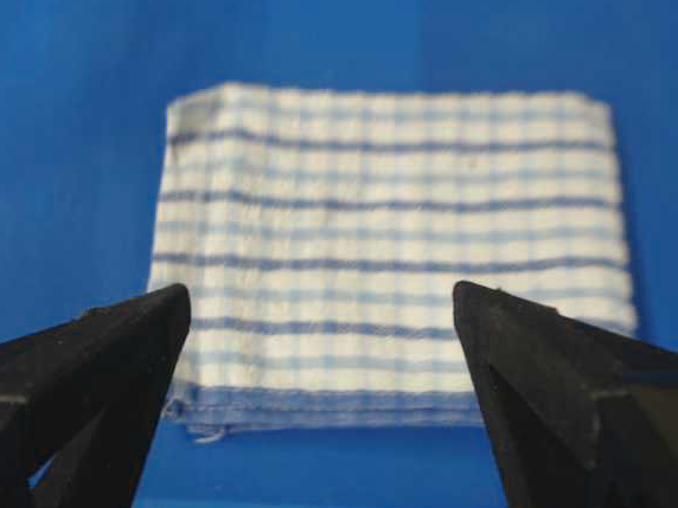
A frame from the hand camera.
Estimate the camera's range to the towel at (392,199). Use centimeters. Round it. 31
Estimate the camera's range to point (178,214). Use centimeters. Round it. 31
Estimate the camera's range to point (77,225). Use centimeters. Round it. 32
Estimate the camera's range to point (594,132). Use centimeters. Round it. 33
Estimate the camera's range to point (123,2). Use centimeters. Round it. 37
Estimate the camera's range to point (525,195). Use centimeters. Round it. 31
